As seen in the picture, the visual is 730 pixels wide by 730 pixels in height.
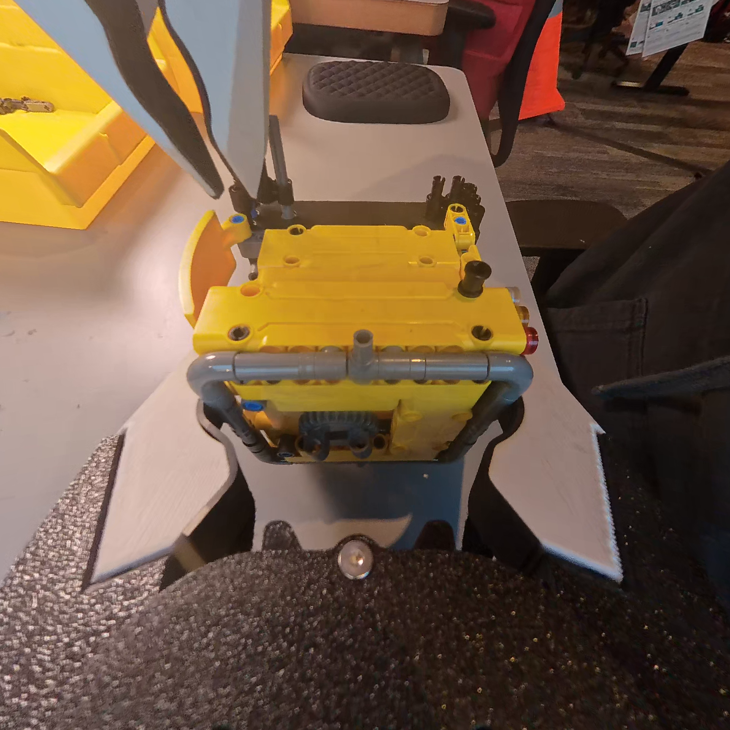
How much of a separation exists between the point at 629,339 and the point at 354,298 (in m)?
0.207

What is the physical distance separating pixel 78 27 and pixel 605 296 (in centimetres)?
29.8

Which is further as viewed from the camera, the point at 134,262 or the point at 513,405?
the point at 134,262

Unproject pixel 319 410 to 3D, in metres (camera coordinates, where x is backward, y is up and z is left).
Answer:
(-0.100, -0.015, 0.015)

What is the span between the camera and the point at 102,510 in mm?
63

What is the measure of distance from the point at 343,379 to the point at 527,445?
50mm

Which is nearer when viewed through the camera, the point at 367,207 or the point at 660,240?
the point at 367,207

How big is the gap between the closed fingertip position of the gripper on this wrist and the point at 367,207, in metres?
0.058

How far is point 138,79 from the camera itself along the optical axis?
87 millimetres

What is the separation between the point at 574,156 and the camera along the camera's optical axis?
1780 mm

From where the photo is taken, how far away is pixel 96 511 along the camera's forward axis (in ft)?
0.206

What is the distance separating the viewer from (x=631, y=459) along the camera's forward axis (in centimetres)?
17.4

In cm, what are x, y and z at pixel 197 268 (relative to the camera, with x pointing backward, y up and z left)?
(-9.9, 3.1, 5.4)

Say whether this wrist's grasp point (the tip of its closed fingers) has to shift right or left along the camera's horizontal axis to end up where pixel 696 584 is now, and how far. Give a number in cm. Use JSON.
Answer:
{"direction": "right", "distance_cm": 5.7}

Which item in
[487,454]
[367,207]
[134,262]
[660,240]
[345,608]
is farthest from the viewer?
[134,262]

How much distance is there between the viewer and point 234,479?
6.9 centimetres

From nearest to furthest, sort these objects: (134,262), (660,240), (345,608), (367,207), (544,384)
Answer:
(345,608), (544,384), (367,207), (660,240), (134,262)

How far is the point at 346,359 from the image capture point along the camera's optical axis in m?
0.078

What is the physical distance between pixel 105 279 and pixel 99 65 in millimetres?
195

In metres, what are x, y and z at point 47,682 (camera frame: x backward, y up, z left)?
(-0.042, -0.044, 0.044)

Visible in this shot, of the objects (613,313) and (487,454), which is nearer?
(487,454)

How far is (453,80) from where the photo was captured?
0.447 metres

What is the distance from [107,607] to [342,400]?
0.205 ft

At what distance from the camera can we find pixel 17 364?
19.3 centimetres

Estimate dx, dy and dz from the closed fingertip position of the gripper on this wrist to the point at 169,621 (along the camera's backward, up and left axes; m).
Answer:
(0.108, -0.052, 0.028)

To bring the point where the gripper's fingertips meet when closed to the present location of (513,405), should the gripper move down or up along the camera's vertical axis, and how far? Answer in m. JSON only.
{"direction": "down", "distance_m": 0.027}

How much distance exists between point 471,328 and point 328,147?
0.354 metres
